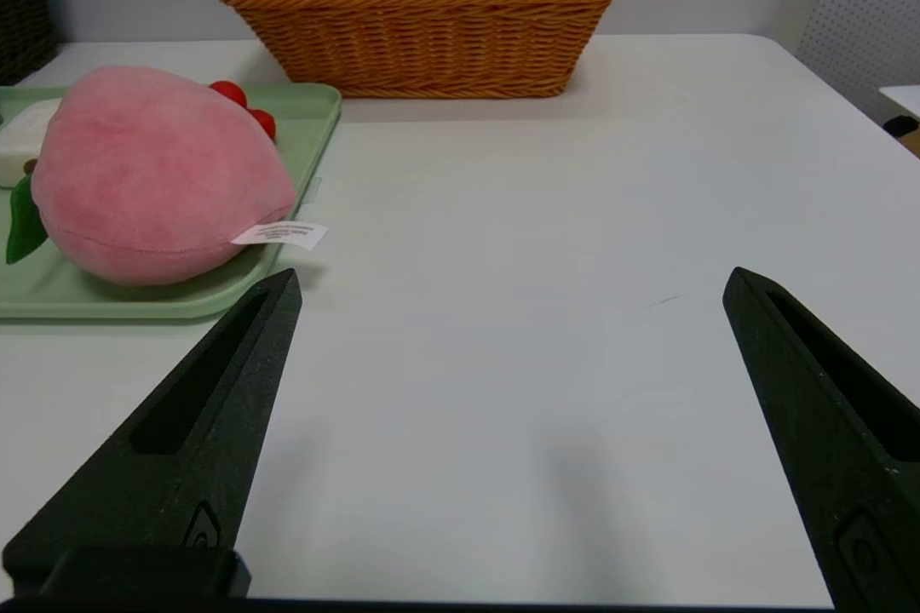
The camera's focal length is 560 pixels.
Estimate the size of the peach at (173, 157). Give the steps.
True size ≈ 10.1 cm
Opposite edges: (130, 285), (199, 84)
Apparent size = sqrt((199 - 130)^2 + (285 - 84)^2) = 213 px
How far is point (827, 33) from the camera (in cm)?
123.4
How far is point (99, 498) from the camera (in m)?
0.069
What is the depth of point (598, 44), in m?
0.556
